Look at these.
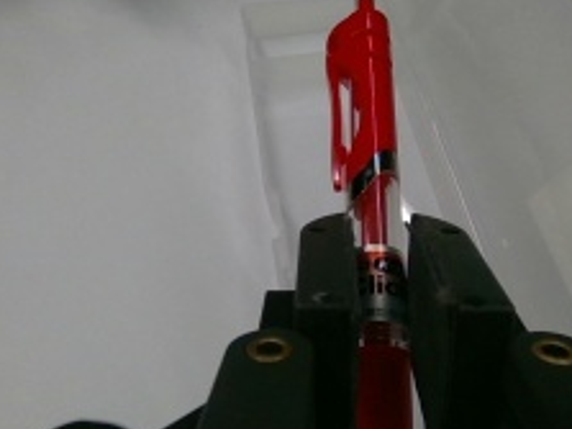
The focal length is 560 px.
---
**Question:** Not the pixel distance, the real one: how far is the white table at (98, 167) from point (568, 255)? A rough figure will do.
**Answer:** 7 in.

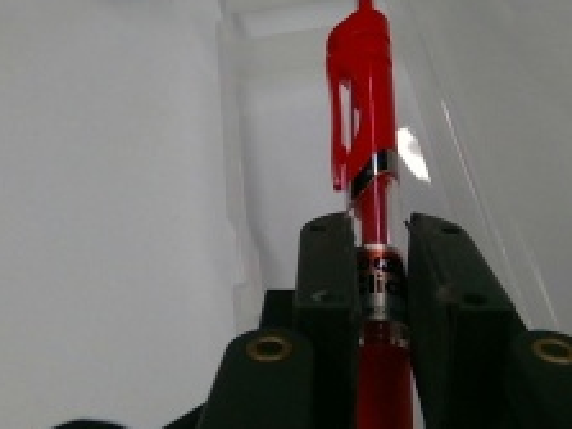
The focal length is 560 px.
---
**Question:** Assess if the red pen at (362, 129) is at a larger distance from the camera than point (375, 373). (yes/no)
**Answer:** Yes.

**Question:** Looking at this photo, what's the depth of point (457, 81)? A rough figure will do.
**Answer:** 8 in.

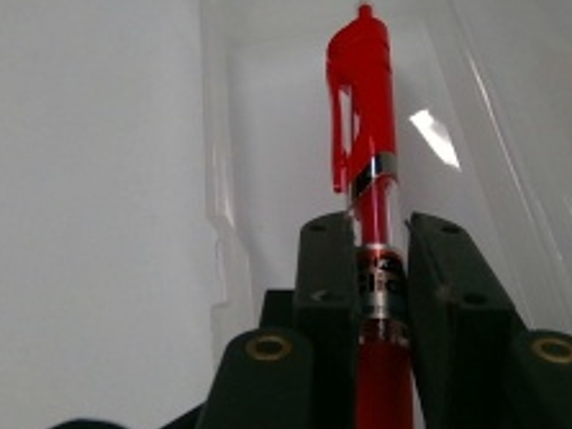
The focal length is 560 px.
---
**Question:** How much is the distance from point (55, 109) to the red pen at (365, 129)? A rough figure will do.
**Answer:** 4 in.

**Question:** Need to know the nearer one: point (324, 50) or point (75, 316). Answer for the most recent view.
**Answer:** Point (75, 316).

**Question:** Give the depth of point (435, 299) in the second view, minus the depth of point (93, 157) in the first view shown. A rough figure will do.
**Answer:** -7 in.

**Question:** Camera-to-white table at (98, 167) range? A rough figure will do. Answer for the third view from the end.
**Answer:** 10 in.

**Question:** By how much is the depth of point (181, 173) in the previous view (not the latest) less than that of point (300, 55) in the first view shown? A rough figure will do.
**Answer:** 3 in.

